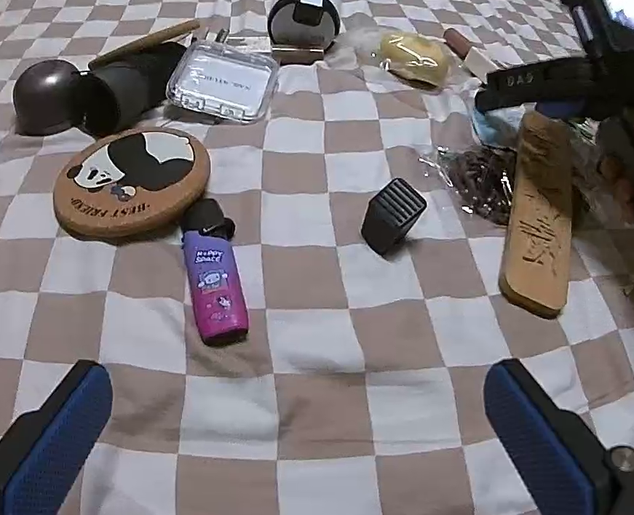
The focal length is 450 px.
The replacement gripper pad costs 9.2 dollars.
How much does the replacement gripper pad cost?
9.2 dollars
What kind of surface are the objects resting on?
They are resting on a brown and white checked cloth.
What is the distance between the purple vape near (215,277) and the spot near (394,215), measured point to point? (in centimetres) No need to be exact.
9 centimetres
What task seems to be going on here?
Picking up small objects with a gripper
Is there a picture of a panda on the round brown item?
Yes, the round brown item has a panda on it.
